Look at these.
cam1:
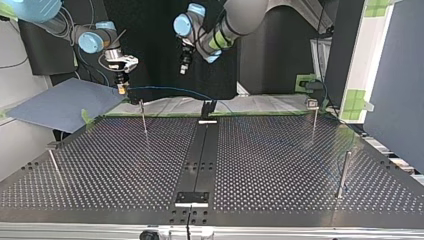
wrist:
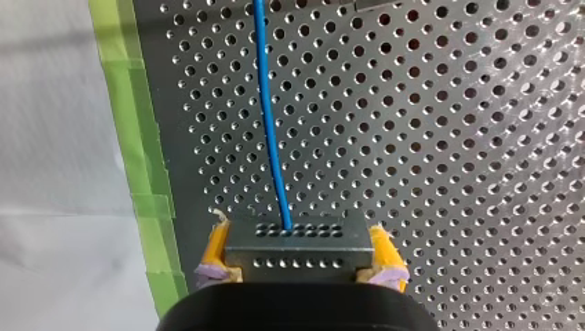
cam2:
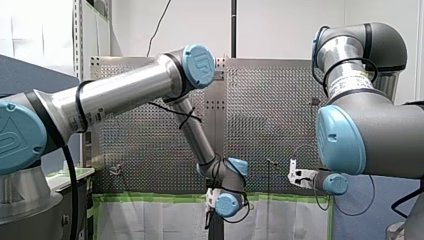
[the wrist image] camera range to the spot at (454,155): 0.340 metres.
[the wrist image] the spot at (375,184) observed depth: 0.359 metres.
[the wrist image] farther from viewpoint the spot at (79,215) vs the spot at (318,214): The spot at (79,215).
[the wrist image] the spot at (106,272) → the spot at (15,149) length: 0.160 metres.
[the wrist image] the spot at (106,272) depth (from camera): 0.462 metres.
